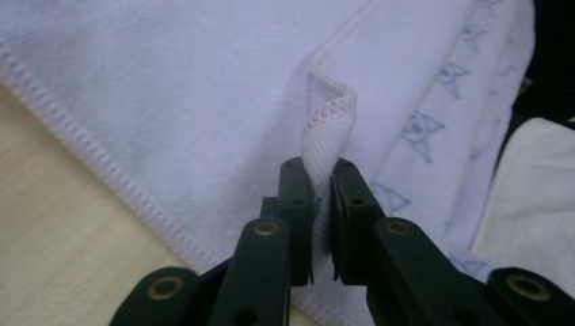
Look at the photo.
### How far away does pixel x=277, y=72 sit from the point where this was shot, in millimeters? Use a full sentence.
Relative to the camera, pixel x=277, y=72 sits at a depth of 142 millimeters.

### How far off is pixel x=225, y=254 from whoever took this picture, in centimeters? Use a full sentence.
The range from the camera to pixel x=225, y=254 is 10 centimeters.

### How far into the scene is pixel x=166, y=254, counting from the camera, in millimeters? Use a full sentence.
The depth of pixel x=166, y=254 is 105 millimeters.

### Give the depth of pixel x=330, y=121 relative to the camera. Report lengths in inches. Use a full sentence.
The distance from the camera to pixel x=330, y=121 is 4 inches.

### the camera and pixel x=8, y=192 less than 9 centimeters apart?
Nope.

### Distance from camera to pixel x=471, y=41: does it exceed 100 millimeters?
Yep.

